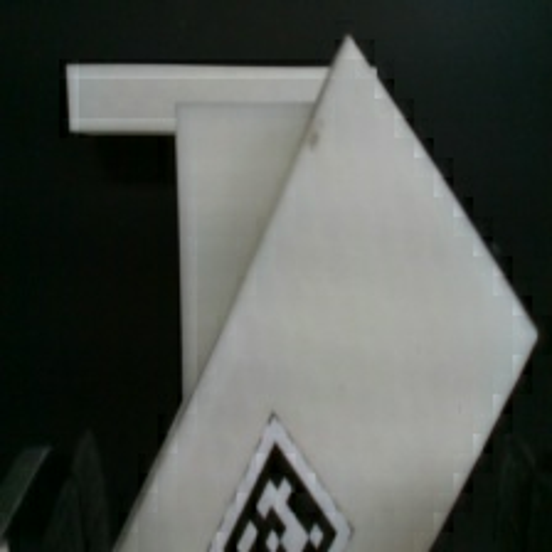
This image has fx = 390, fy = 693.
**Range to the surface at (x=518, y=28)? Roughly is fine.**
10 inches

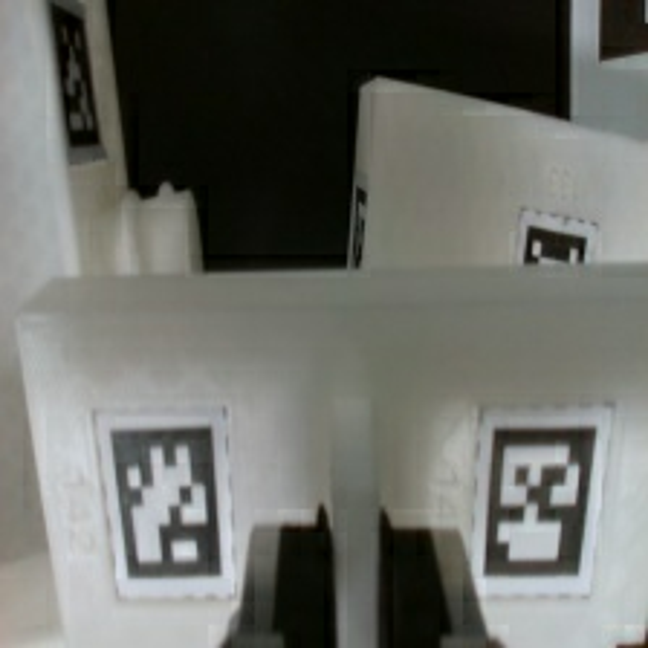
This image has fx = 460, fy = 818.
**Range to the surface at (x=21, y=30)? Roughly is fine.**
6 inches

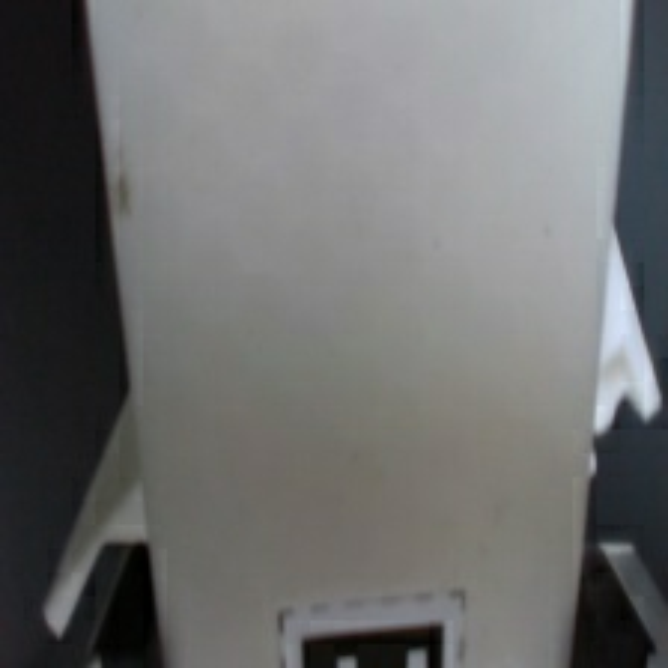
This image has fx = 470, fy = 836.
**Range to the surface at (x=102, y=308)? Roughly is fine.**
9 inches

